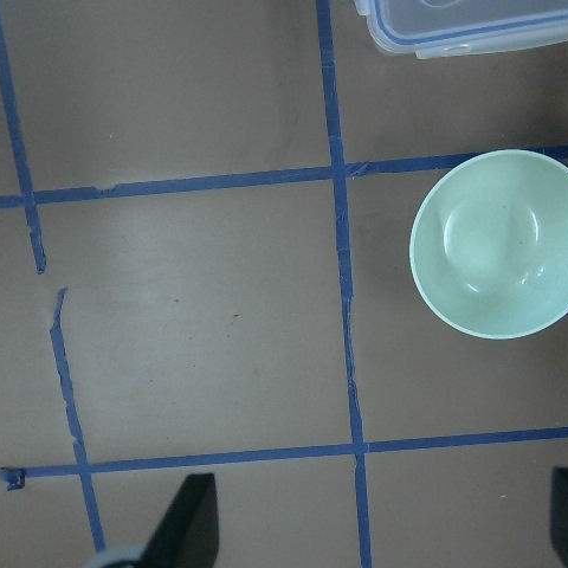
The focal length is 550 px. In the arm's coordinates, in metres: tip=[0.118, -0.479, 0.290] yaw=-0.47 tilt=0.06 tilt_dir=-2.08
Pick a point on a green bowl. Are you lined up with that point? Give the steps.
Green bowl: at (507, 237)
Going straight down, the gripper lands at: (355, 293)
Offset right in the image ≈ 0.122 m
Offset up in the image ≈ 0.045 m
Image right, in the arm's axes = (cos(yaw), sin(yaw)) = (cos(-0.47), sin(-0.47)) = (0.892, -0.453)
Image up, in the arm's axes = (-sin(yaw), cos(yaw)) = (0.453, 0.892)
Move = offset right · image right + offset up · image up = 0.122 · (0.892, -0.453) + 0.045 · (0.453, 0.892) = (0.129, -0.015) m
New position = tip + move = (0.118, -0.479) + (0.129, -0.015) = (0.247, -0.494) m
Distance to move = √(0.129² + (-0.015)²) = 0.130 m
Lined up (within 0.02 m)? 0.130 ≥ 0.02, so no
